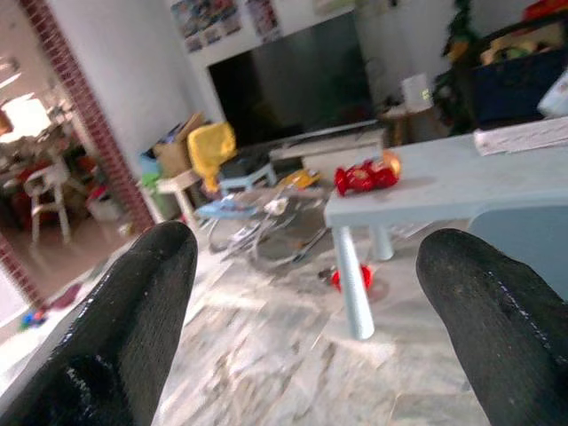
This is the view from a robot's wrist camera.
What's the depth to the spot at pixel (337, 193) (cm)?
106.1
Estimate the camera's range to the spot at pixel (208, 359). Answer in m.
1.247
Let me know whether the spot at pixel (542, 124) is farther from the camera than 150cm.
No.
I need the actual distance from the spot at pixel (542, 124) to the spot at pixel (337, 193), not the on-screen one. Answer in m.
0.657
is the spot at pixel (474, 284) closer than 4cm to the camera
No.
